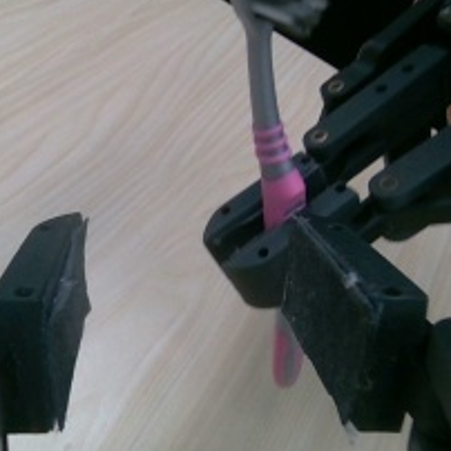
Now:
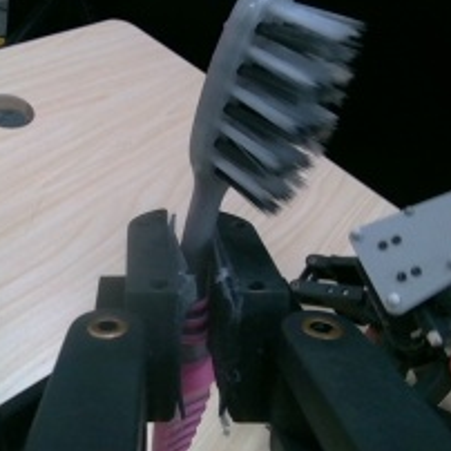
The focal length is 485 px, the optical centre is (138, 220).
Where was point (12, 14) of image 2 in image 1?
out of view
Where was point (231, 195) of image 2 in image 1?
[208, 99]
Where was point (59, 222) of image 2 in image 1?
[9, 139]
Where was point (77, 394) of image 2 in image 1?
on the gripper
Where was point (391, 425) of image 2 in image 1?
on the gripper
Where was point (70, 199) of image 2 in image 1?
[21, 114]
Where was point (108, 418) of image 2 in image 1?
on the gripper
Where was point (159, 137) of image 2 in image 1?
[122, 40]
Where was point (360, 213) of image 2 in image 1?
hidden
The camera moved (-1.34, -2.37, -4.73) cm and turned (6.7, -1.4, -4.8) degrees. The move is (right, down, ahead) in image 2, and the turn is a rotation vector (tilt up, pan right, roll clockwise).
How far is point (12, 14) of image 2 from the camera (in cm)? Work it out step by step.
Same point in image 1: out of view, so can't triangulate
Depth ≈ 140.9 cm
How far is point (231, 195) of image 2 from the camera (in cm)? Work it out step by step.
Same point in image 1: (208, 99)
Lens distortion: small
Without the rotation = (208, 99) rotated by (-6.7, 1.4, 4.8) degrees = (226, 164)
Parallax in y = 164 - 195 = -31 px
Pixels from centre = 164 - 220 = -56 px
Depth = (focal length · move down - pixels from centre · move ahead) / parallax = (485 · (-2.37) - (-56) · (-4.73)) / (-31) = (-1149.45 - 264.88) / (-31) = -1414.33 / (-31) = 45.6 cm
